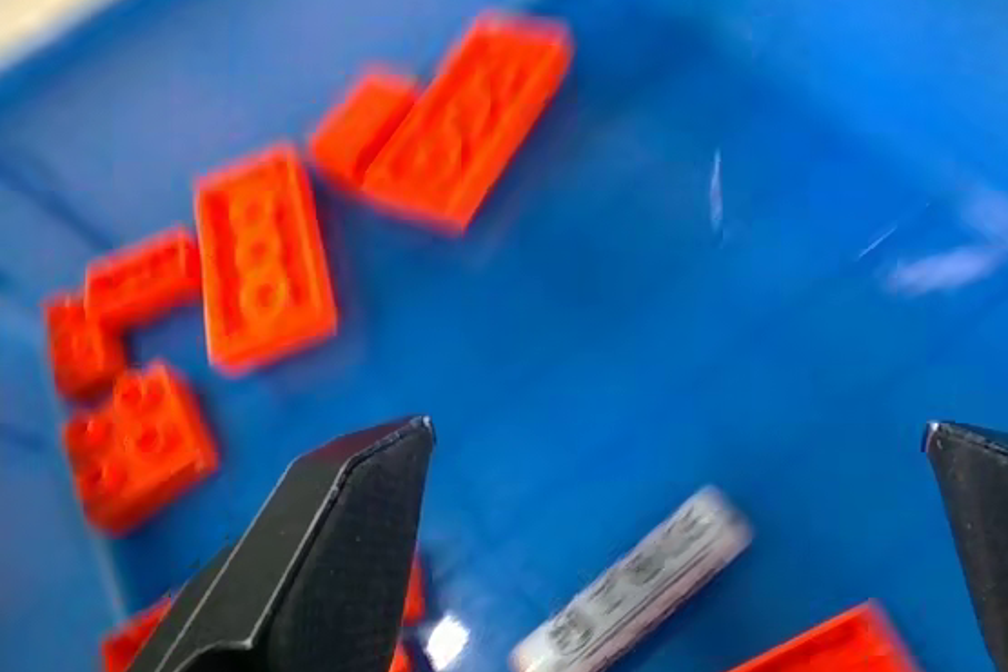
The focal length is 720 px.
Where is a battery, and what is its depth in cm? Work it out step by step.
Position in the image: (627, 602)
Opposite edges: (606, 572), (653, 625)
Size in the image = sqrt((653 - 606)**2 + (625 - 572)**2) = 71 px
Real size ~ 1.3 cm
Distance from the camera = focal length * real size / size in the image = 720 * 1.3 / 71 = 13.2 cm
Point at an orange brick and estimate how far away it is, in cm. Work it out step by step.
Position in the image: (269, 304)
Opposite edges: (203, 271), (322, 247)
Size in the image = sqrt((322 - 203)**2 + (271 - 247)**2) = 121 px
Real size ~ 3.1 cm
Distance from the camera = focal length * real size / size in the image = 720 * 3.1 / 121 = 18.4 cm
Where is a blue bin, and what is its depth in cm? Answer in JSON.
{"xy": [825, 204], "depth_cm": 16.8}
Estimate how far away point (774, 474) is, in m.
0.145
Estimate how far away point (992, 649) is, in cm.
8.6
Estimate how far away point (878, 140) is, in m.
0.170
